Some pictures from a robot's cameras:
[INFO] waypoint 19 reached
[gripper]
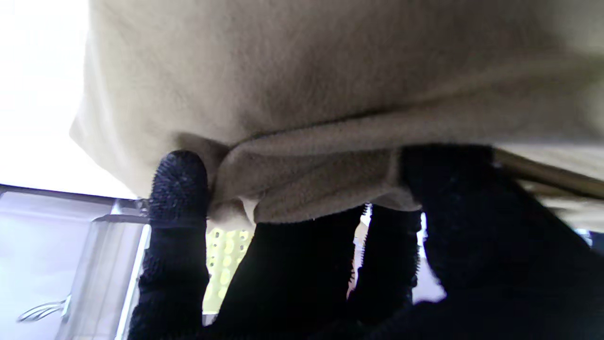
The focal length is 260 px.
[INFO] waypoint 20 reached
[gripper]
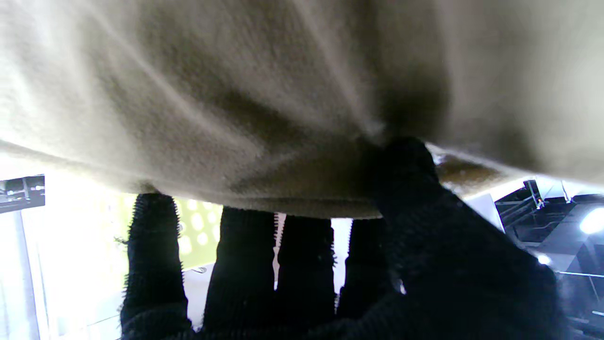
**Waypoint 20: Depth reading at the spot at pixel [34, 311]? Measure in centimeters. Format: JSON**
{"answer_cm": 36.9}

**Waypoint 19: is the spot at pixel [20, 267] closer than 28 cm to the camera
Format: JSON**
{"answer": false}

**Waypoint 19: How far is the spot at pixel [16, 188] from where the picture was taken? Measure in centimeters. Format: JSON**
{"answer_cm": 44.4}

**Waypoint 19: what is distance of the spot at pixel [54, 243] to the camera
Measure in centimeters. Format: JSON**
{"answer_cm": 45.4}

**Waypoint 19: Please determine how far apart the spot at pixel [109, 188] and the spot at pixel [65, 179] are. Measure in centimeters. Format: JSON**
{"answer_cm": 6.0}

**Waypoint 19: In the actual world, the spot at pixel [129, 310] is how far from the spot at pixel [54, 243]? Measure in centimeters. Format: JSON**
{"answer_cm": 17.8}

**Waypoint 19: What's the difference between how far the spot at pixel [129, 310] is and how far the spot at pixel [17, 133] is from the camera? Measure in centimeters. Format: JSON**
{"answer_cm": 20.8}

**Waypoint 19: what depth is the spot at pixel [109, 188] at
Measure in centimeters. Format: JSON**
{"answer_cm": 44.4}

